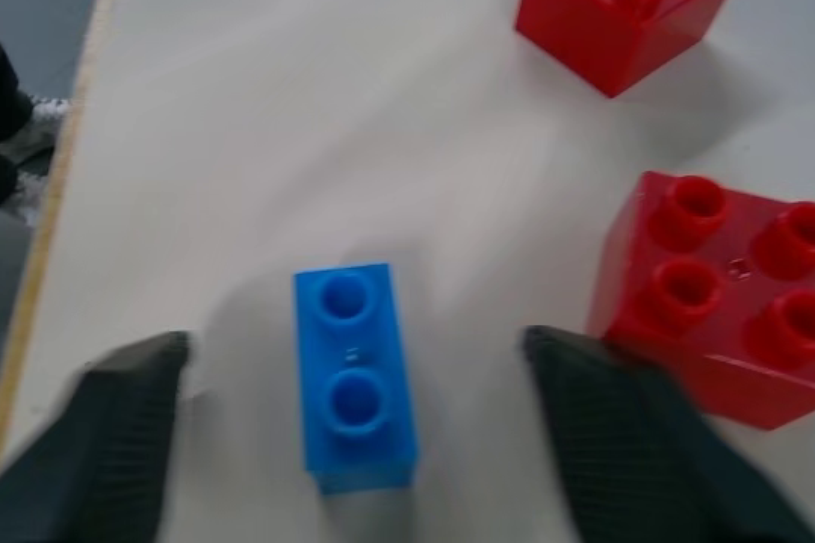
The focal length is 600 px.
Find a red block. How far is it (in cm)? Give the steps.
Location: (613, 6)
Edges: (517, 17), (714, 17)
Size in the image = 714 − 517 = 197 px
Actual size ≈ 4.3 cm
Depth = focal length × actual size / size in the image = 600 × 4.3 / 197 = 13.1 cm
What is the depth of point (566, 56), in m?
0.138
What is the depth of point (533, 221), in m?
0.120
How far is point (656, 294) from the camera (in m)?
0.086
